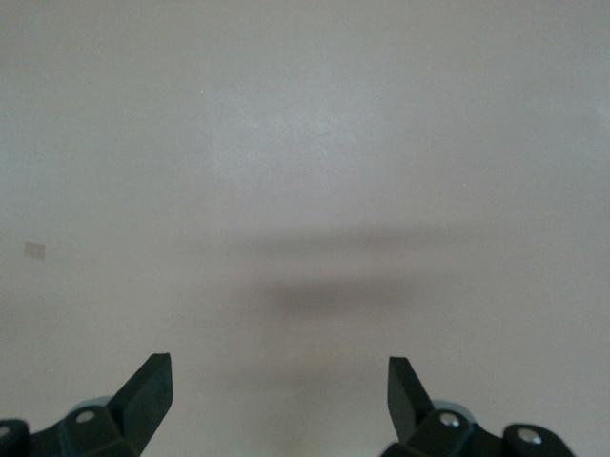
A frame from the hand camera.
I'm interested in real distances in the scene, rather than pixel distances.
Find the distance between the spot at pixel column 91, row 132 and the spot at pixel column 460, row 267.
I get 0.575 meters.
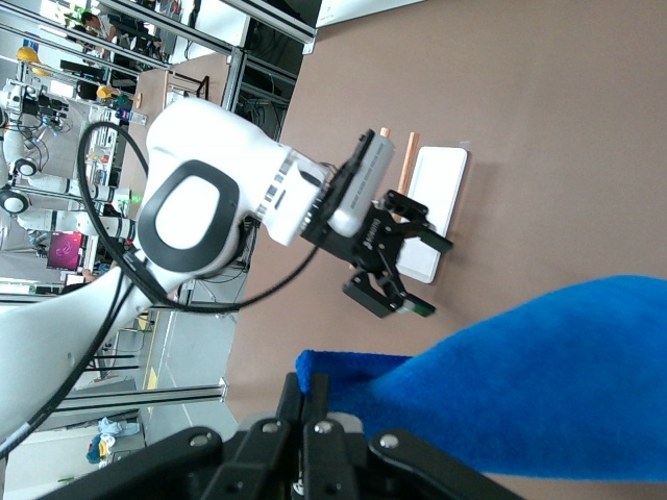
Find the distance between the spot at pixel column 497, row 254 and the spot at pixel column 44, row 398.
I get 0.595 meters.
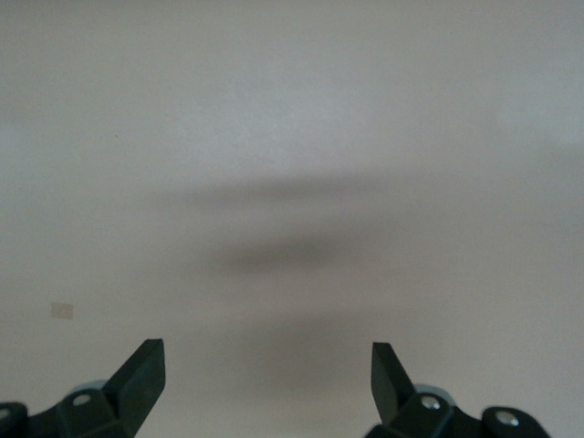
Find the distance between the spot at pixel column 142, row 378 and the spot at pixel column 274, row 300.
I get 0.393 meters.
